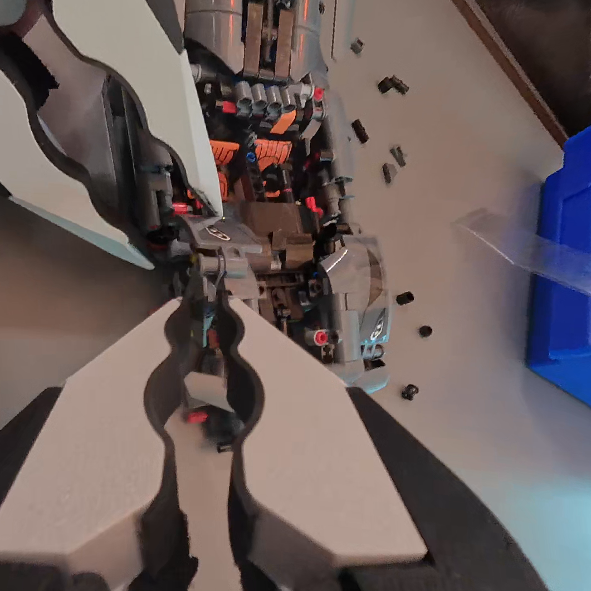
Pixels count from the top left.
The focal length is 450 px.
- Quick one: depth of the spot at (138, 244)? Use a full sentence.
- The z-distance from the camera to the spot at (138, 244) is 17.7 centimeters.
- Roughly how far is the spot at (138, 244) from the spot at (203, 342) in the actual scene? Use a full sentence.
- distance from the spot at (138, 244) to the spot at (203, 342) is roughly 4.9 centimeters
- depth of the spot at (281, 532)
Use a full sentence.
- Relative to the camera, the spot at (281, 532) sits at a depth of 6.5 centimeters.
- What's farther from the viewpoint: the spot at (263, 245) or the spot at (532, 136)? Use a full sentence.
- Ranking the spot at (263, 245) and the spot at (532, 136) by depth, the farther comes out as the spot at (532, 136).
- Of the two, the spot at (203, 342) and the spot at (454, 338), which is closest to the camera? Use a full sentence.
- In this photo, of the spot at (203, 342) and the spot at (454, 338), the one closer to the camera is the spot at (203, 342).
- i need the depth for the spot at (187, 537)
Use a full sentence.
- The spot at (187, 537) is at a depth of 18.8 centimeters.
